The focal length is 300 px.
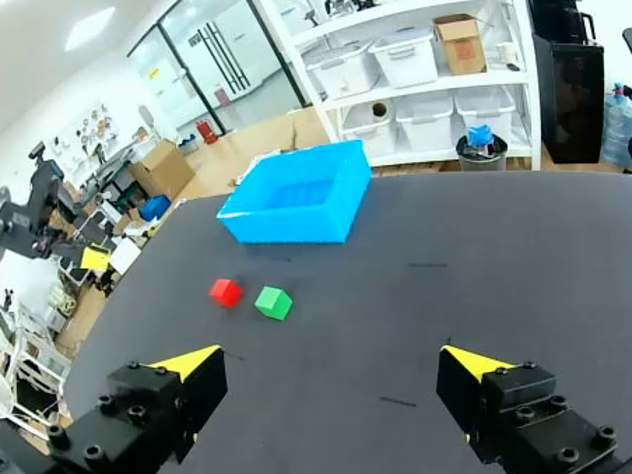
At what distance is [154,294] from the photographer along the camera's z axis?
1.821 feet

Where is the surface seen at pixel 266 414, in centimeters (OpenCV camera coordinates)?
(-5.9, 19.3, 27.9)

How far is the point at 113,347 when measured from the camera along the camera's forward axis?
1.633 feet

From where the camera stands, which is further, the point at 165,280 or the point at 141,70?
the point at 141,70

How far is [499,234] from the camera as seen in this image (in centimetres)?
30.6

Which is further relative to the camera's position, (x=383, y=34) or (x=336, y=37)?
(x=336, y=37)

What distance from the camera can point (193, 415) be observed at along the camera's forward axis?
0.253 ft

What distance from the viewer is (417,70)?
1109mm

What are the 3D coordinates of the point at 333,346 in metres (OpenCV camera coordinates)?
(0.018, 0.119, 0.308)

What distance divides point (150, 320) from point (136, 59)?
16.563 feet

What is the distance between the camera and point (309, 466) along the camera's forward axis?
0.22 meters

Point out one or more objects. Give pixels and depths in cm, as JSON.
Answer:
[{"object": "green cube", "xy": [274, 304], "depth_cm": 35.4}, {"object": "blue box", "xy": [298, 210], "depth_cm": 39.5}]

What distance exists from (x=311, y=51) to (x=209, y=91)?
2280 millimetres

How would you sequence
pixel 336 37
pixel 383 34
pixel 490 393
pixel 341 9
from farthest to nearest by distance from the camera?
pixel 336 37 → pixel 383 34 → pixel 341 9 → pixel 490 393

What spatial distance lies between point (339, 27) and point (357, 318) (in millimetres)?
1352

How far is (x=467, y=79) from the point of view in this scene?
1.06m

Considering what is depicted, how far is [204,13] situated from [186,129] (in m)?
2.01

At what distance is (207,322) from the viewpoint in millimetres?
426
